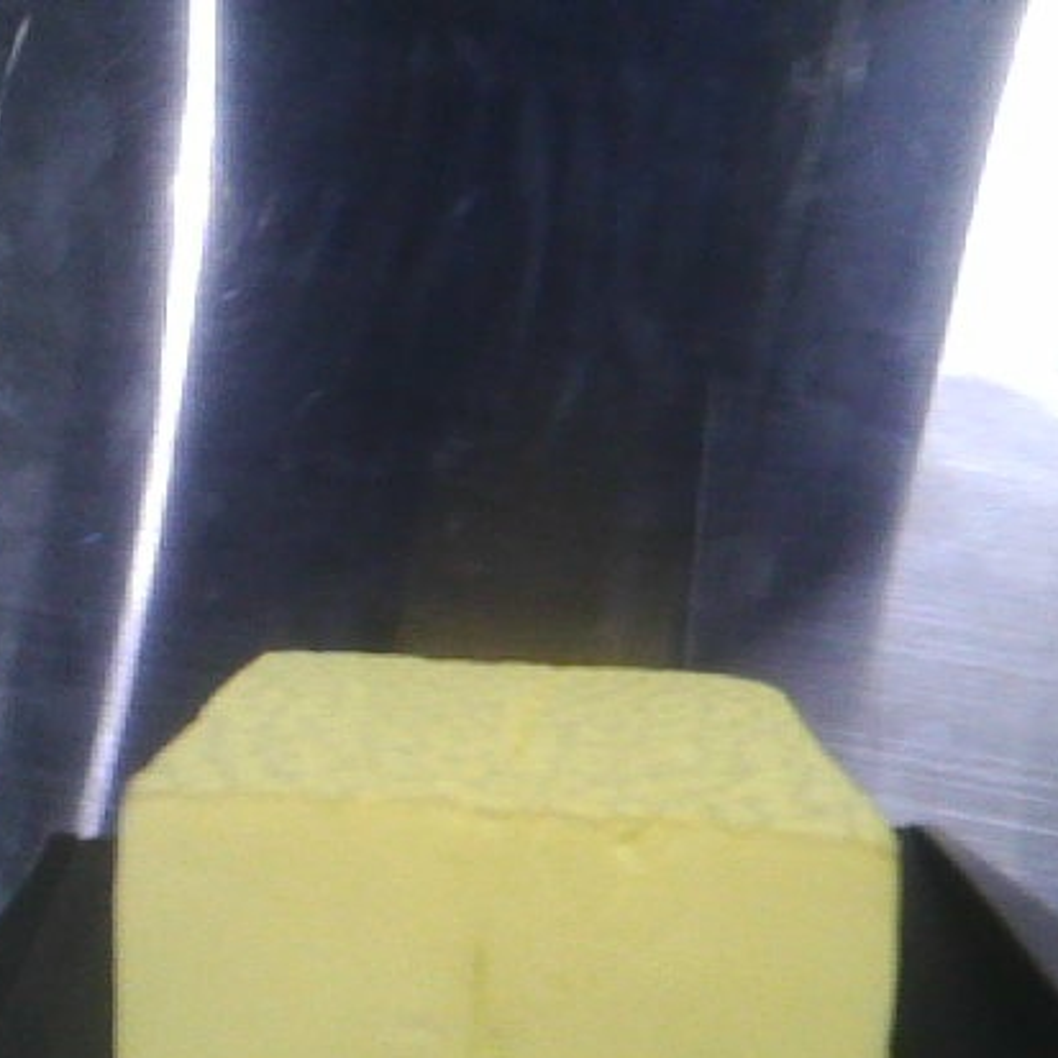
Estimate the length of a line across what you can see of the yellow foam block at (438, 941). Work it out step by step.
Physical size: about 5.1 cm
Edges: (119, 941), (895, 941)
Size in pixels = 895 - 119 = 776 px
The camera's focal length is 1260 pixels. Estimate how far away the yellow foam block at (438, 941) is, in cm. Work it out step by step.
Depth = focal length * physical size / size in pixels = 1260 * 5.1 / 776 = 8.3 cm
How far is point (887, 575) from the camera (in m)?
0.190
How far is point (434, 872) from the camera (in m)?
0.080
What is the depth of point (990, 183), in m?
0.196
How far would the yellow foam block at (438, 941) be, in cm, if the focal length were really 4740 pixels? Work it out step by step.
Depth = focal length * physical size / size in pixels = 4740 * 5.1 / 776 = 31.2 cm
